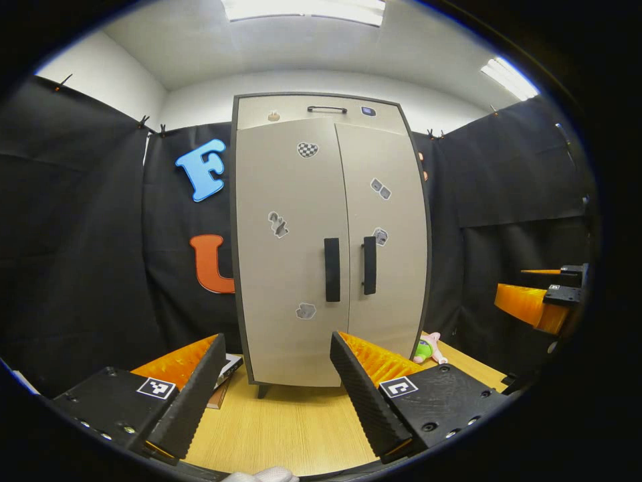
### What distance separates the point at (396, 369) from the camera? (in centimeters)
8.9

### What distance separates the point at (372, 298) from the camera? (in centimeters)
46.8

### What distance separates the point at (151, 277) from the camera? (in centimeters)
75.3

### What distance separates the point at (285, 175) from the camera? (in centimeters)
41.6

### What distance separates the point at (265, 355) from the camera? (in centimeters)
44.7

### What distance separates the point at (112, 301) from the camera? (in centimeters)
48.5

